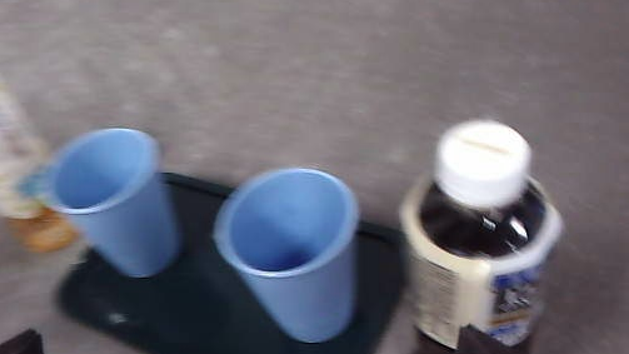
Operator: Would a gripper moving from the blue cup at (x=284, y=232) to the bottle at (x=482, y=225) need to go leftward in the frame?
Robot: no
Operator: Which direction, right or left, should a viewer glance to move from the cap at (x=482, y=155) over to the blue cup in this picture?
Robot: left
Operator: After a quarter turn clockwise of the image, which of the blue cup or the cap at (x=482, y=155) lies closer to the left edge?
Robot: the blue cup
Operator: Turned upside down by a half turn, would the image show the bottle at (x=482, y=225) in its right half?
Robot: no
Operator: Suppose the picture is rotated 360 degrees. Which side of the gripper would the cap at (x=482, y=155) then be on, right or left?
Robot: right
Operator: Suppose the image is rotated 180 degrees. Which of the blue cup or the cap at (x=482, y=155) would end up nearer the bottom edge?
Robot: the cap
